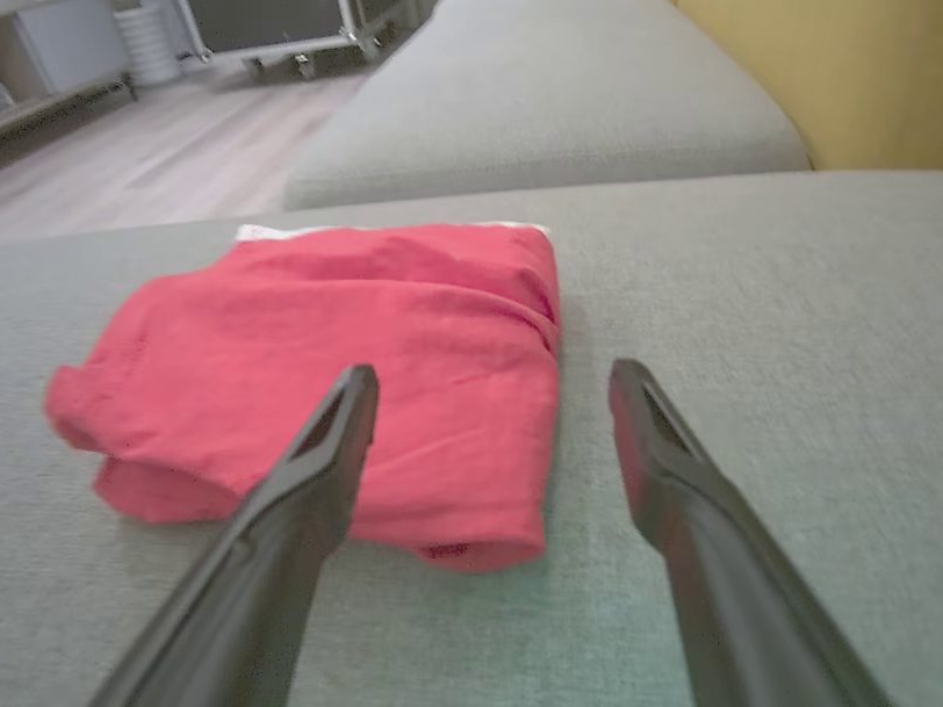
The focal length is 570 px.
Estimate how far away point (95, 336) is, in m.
0.29
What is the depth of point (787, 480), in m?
0.18
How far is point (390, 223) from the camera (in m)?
0.38
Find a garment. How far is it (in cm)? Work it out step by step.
Pixel: (420, 302)
Edge pixels: (50, 387), (556, 400)
Size in the image = √((556 - 50)² + (400 - 387)²) = 506 px
Actual size ≈ 15.9 cm
Distance from the camera = focal length × actual size / size in the image = 570 × 15.9 / 506 = 17.9 cm
